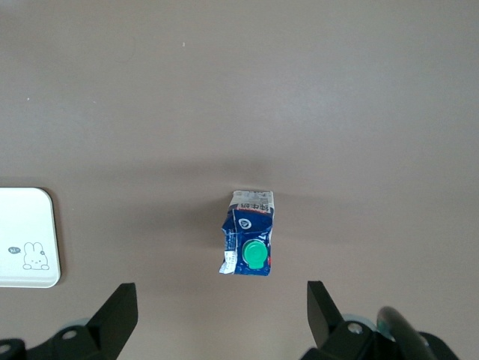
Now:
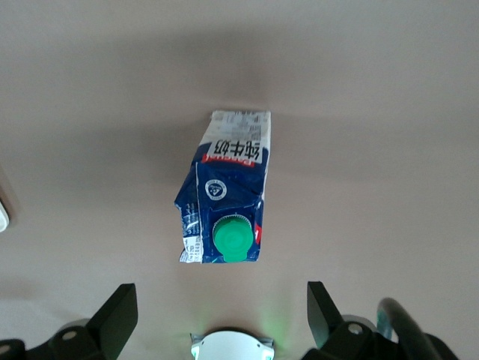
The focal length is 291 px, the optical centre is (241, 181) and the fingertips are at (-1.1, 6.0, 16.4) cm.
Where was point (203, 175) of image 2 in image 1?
[237, 216]
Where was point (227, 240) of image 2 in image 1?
[251, 253]
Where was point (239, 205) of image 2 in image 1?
[259, 232]
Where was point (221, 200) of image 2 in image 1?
[248, 229]
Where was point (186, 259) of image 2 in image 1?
[225, 268]
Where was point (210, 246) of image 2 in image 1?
[241, 258]
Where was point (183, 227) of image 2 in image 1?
[226, 244]
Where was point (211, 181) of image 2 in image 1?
[242, 219]
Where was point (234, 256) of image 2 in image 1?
[255, 265]
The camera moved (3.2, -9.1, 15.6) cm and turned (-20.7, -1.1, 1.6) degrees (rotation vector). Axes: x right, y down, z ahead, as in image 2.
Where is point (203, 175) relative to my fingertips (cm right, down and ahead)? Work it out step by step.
Match in image 1: (237, 216)
Lens distortion: small
With the camera's turn undone = (237, 216) rotated by (20.7, 1.1, -1.6) degrees = (242, 109)
Shift in y = 109 - 175 = -66 px
Pixels from centre = 109 - 181 = -72 px
Depth = (focal length * move down - pixels from centre * move ahead) / shift = (291 * (-9.1) - (-72) * 15.6) / (-66) = (-2648.1 - (-1123.2)) / (-66) = -1524.9 / (-66) = 23.1 cm
Right of the camera = (x - centre x) * depth / focal length = (203 - 241) * 23.1 / 291 = -3.0 cm
Down from the camera = (y - centre y) * depth / focal length = (175 - 181) * 23.1 / 291 = -0.5 cm
Offset = (right, down, depth) - fingertips = (-3.0, -0.5, 23.1) - (-1.1, 6.0, 16.4) = (-1.9, -6.5, 6.7) cm
Is that point where the fingertips would close? no
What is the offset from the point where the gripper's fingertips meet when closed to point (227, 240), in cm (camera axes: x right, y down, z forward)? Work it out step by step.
Match in image 1: (251, 253)
Lens distortion: small
With the camera's turn undone = (251, 253) rotated by (20.7, 1.1, -1.6) degrees = (257, 146)
Shift in y = 146 - 240 = -94 px
Pixels from centre = 146 - 181 = -35 px
Depth = (focal length * move down - pixels from centre * move ahead) / shift = (291 * (-9.1) - (-35) * 15.6) / (-94) = (-2648.1 - (-546)) / (-94) = -2102.1 / (-94) = 22.4 cm
Right of the camera = (x - centre x) * depth / focal length = (227 - 241) * 22.4 / 291 = -1.1 cm
Down from the camera = (y - centre y) * depth / focal length = (240 - 181) * 22.4 / 291 = 4.5 cm
Offset = (right, down, depth) - fingertips = (-1.1, 4.5, 22.4) - (-1.1, 6.0, 16.4) = (0.0, -1.5, 6.0) cm
Is that point where the fingertips would close? no
